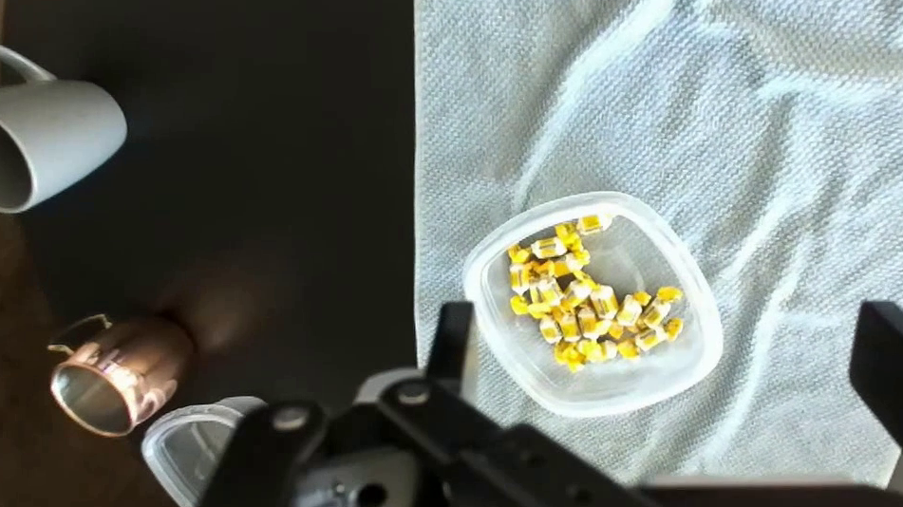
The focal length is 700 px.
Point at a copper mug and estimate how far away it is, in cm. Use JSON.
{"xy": [151, 358], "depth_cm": 66.8}
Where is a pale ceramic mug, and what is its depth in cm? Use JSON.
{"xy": [73, 145], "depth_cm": 55.1}
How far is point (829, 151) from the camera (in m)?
0.46
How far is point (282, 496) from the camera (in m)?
0.09
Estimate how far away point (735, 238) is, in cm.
50.2
